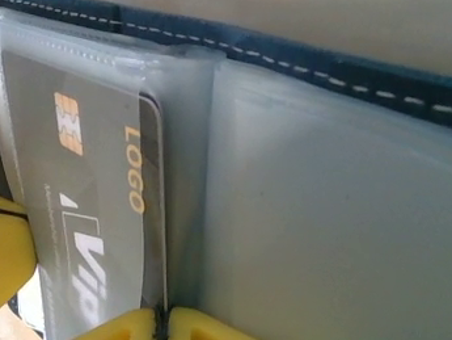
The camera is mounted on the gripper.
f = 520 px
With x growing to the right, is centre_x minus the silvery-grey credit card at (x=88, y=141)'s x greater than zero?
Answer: yes
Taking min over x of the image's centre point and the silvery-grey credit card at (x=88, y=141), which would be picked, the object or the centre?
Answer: the object
